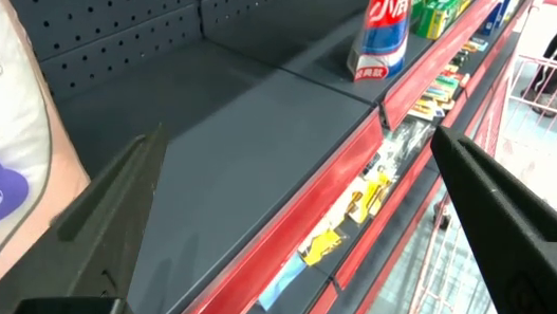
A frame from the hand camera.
Query: Point to a shelf, then give the depth in cm. It may not be in the frame, in which case answer "missing".
Result: (234, 135), 38 centimetres
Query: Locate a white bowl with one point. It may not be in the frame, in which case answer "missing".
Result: missing
